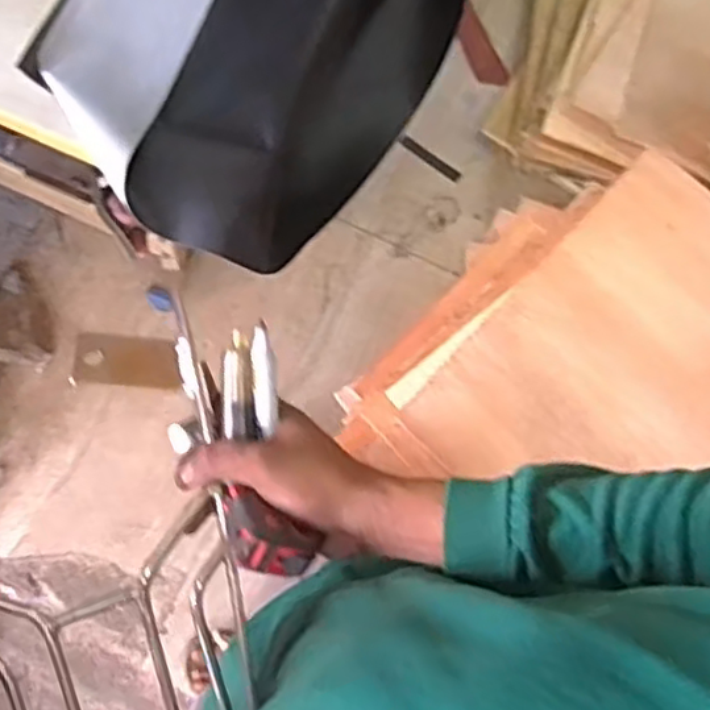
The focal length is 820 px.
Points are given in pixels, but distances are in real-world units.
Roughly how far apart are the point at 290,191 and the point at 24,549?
0.935 m

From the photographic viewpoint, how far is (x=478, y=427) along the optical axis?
1265mm

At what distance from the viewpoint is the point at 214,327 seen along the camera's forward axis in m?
1.560

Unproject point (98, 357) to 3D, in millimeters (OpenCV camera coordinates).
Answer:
(-184, 1, 557)

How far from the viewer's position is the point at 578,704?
260mm

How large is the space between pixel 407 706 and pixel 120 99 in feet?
2.411

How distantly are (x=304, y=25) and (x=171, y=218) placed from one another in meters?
0.280

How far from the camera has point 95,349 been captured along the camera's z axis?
55.8 centimetres

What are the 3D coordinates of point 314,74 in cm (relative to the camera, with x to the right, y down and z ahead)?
(-5.6, -32.6, 95.3)

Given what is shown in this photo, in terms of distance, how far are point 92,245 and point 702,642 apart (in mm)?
1524

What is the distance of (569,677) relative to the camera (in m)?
0.272

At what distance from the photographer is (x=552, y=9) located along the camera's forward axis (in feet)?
5.804

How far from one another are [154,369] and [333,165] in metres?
0.517

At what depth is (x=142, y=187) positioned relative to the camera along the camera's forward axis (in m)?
0.849

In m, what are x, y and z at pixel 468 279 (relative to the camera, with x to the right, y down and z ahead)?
(0.187, -0.137, 1.523)

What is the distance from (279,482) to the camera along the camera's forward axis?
19.53 inches

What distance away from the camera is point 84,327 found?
5.087 feet
